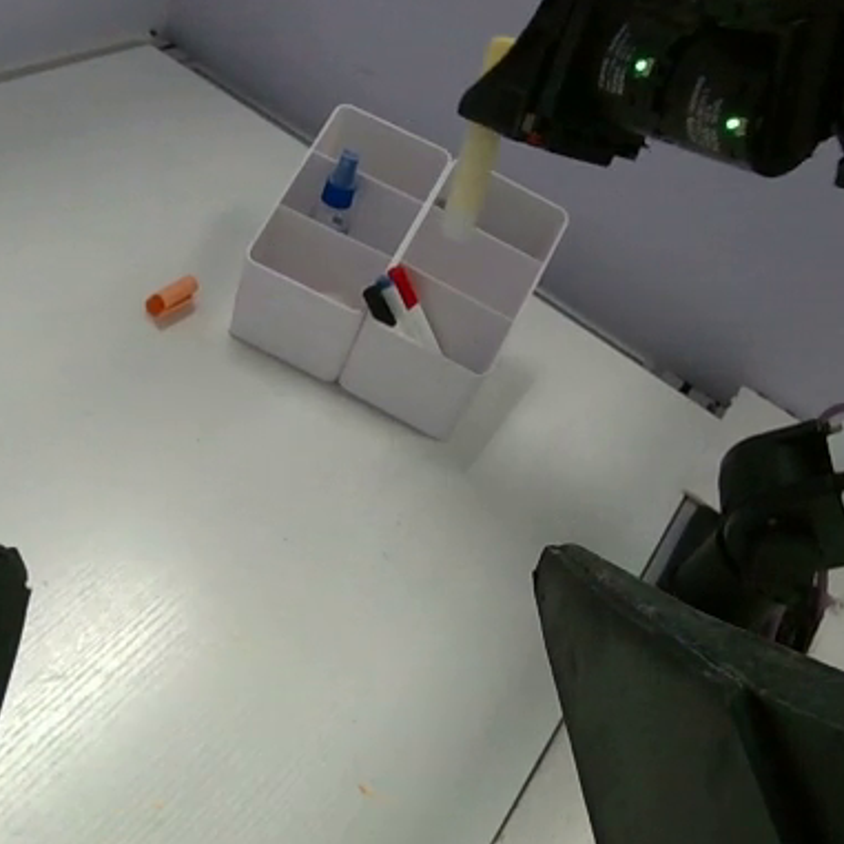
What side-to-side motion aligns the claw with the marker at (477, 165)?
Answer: right 10.8 centimeters
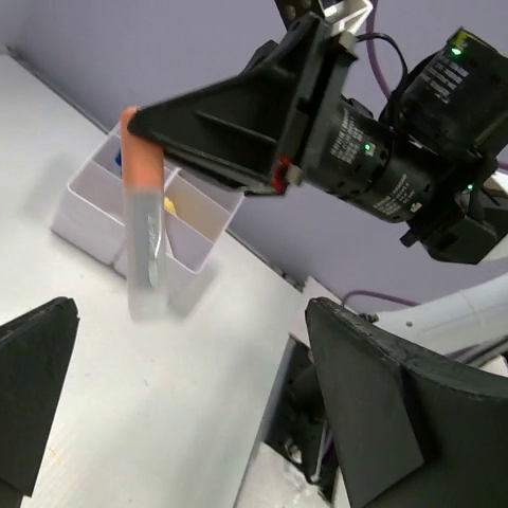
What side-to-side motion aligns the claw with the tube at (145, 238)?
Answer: left 2.7 centimeters
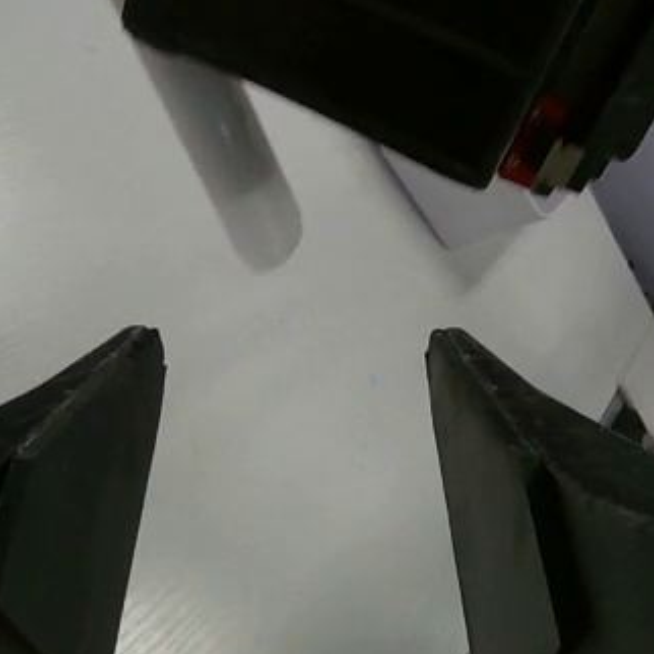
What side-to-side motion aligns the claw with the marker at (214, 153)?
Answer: left 1.8 centimeters
